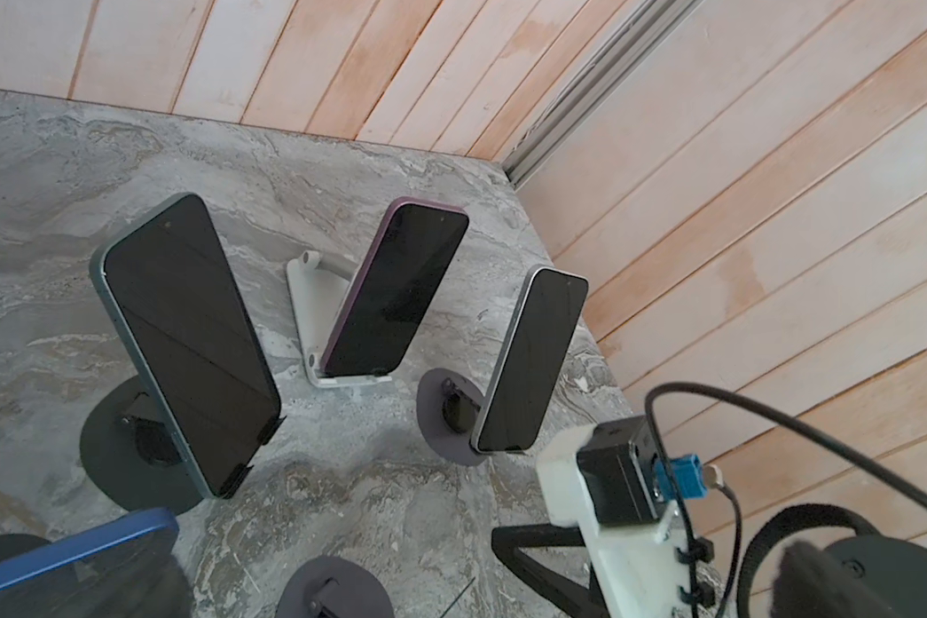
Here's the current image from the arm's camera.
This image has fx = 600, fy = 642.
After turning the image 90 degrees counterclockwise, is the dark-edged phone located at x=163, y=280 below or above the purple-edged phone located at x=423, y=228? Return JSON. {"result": "below"}
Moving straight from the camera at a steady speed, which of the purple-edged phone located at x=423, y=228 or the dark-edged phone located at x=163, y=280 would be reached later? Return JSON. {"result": "the purple-edged phone"}
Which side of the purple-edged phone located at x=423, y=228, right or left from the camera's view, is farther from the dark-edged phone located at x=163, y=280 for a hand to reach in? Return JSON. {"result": "right"}
